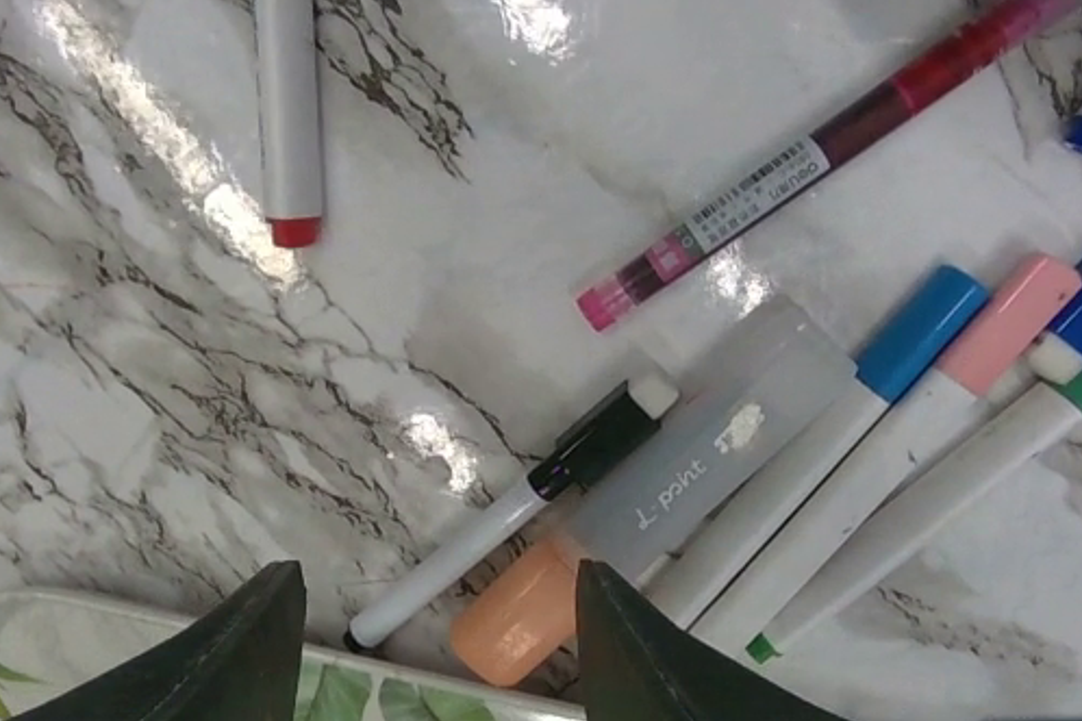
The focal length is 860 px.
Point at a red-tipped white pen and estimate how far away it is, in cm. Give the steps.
Location: (285, 35)
Opposite edges: (258, 96), (317, 93)
Size in the image = √((317 − 258)² + (96 − 93)²) = 59 px
Actual size ≈ 1.3 cm
Distance = focal length × actual size / size in the image = 860 × 1.3 / 59 = 18.9 cm
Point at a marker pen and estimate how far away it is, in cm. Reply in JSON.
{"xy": [937, 411], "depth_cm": 18.7}
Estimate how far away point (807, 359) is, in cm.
19.1
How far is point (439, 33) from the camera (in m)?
0.182
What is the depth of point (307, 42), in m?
0.181
